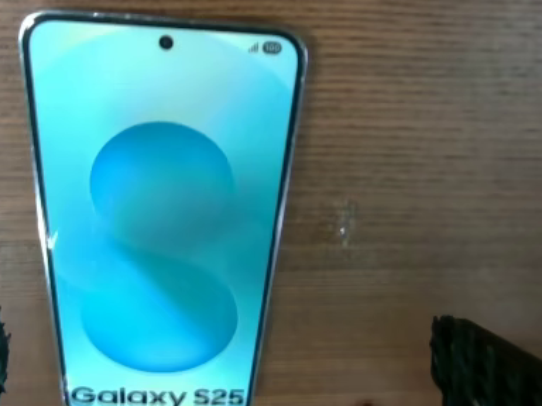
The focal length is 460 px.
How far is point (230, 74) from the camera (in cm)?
12.0
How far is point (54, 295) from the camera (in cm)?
14.7
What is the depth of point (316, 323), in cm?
17.1
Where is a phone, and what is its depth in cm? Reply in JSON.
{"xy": [163, 96], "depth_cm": 12.1}
